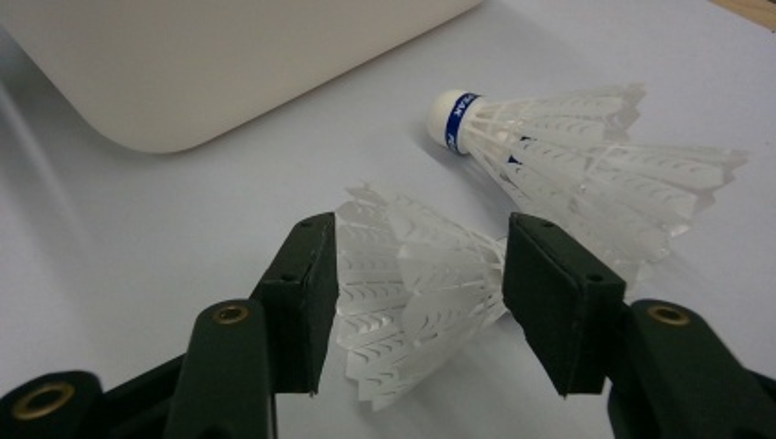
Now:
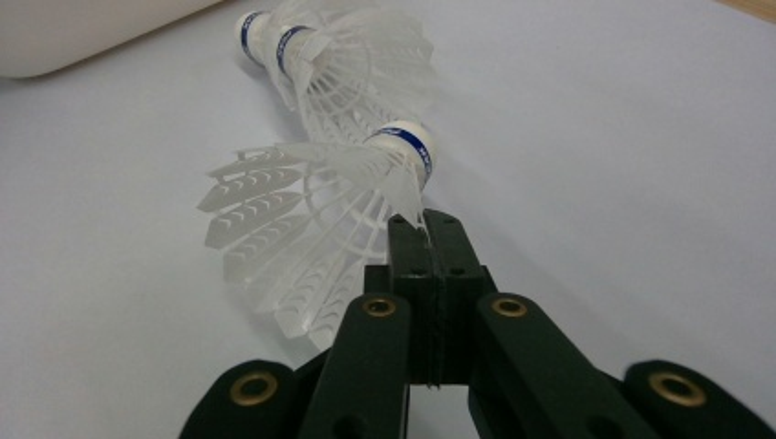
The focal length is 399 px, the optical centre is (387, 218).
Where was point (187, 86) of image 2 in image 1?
[368, 172]
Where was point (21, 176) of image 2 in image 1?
[200, 298]
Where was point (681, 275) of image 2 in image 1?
out of view
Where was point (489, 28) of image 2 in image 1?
[682, 114]
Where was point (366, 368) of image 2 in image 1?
on the gripper
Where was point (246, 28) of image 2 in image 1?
[455, 114]
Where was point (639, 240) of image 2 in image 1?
out of view
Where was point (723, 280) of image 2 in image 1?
out of view
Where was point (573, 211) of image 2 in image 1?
out of view
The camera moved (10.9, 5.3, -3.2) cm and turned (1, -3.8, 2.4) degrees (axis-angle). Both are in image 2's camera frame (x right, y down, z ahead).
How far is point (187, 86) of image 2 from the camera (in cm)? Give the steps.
Same point in image 1: (368, 172)
Lens distortion: small
Without the rotation = (368, 172) rotated by (-1, 3.8, -2.4) degrees = (393, 179)
Shift in x = 393 − 187 = 206 px
Pixels from centre = 393 − 387 = 6 px
Depth = (focal length × move right − pixels from centre × move ahead) / shift = (399 × 10.9 − 6 × (-3.2)) / 206 = (4349.1 − (-19.2)) / 206 = 4368.3 / 206 = 21.2 cm
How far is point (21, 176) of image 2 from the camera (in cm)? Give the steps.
Same point in image 1: (200, 298)
Lens distortion: small
Without the rotation = (200, 298) rotated by (-1, 3.8, -2.4) degrees = (234, 310)
Shift in x = 234 − 21 = 213 px
Pixels from centre = 234 − 387 = -153 px
Depth = (focal length × move right − pixels from centre × move ahead) / shift = (399 × 10.9 − (-153) × (-3.2)) / 213 = (4349.1 − 489.6) / 213 = 3859.5 / 213 = 18.1 cm
